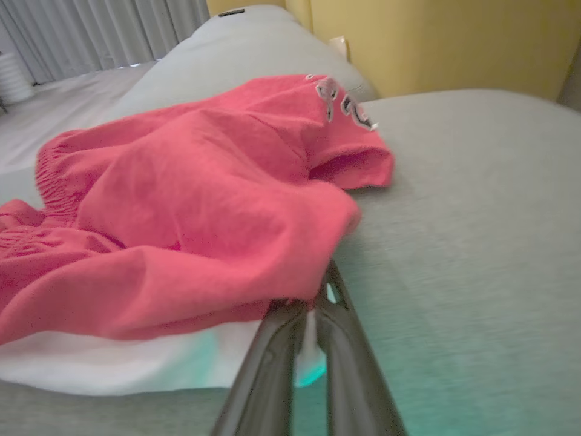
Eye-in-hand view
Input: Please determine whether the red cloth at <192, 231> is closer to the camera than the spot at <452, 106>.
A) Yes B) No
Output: A
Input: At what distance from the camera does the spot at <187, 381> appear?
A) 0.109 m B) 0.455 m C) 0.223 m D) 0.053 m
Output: A
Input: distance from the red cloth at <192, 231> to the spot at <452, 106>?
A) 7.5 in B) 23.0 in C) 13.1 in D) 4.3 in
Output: C
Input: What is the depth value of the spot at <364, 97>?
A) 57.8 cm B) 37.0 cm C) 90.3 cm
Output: A
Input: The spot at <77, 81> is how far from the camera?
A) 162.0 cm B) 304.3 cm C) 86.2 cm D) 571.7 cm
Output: B
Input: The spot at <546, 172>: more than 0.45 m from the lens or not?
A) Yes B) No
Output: B
